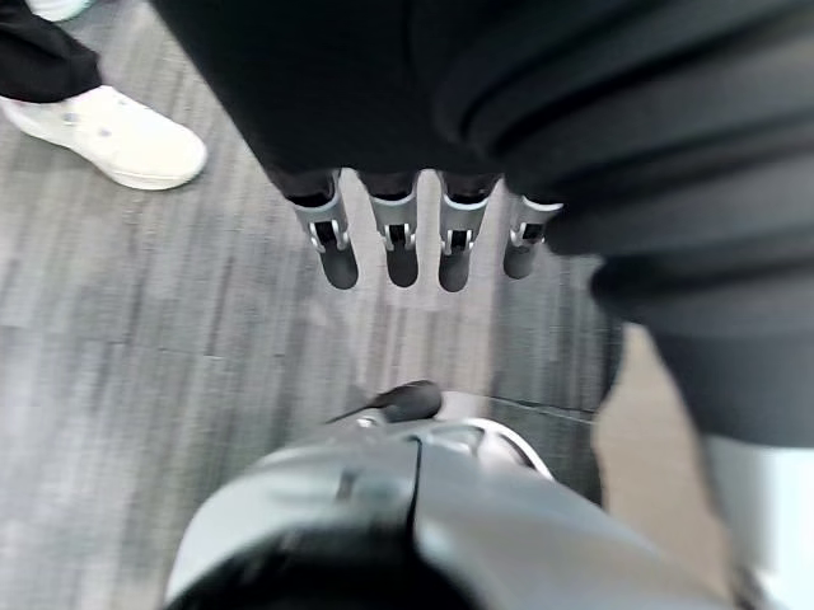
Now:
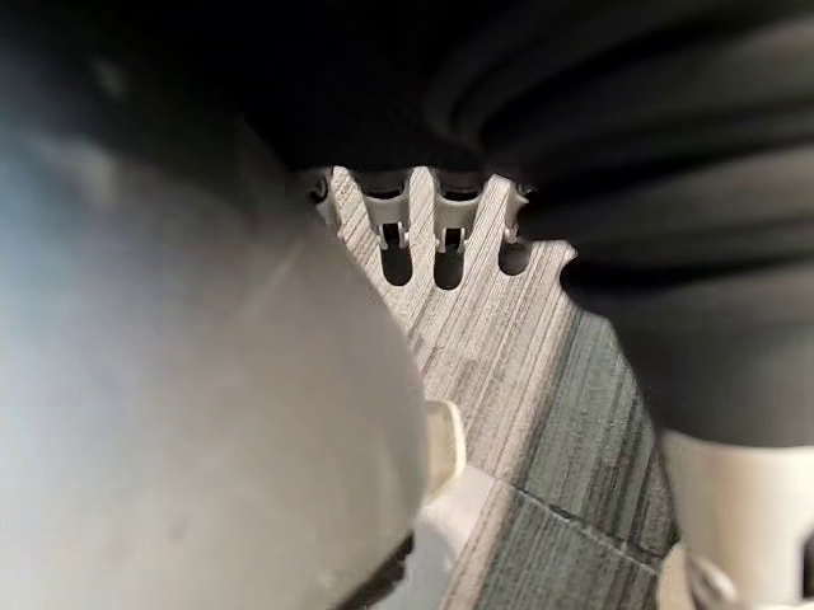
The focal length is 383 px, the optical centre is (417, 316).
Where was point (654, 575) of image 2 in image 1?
[595, 425]
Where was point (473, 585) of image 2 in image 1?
hidden
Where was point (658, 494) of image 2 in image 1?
[589, 371]
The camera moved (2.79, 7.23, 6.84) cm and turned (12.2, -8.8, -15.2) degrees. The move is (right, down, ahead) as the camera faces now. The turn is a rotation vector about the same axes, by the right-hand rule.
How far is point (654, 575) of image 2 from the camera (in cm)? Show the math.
Match in image 1: (595, 425)
Lens distortion: small
Without the rotation = (595, 425) rotated by (-12.2, 8.8, 15.2) degrees = (642, 597)
Shift in y = 597 - 575 = 22 px
Pixels from centre = 597 - 316 = 281 px
Depth = (focal length * move down - pixels from centre * move ahead) / shift = (383 * 7.23 - 281 * 6.84) / 22 = (2769.09 - 1922.04) / 22 = 847.05 / 22 = 38.5 cm
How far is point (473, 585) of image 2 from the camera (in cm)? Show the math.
Match in image 1: hidden, so can't triangulate
Depth ~ 38.3 cm
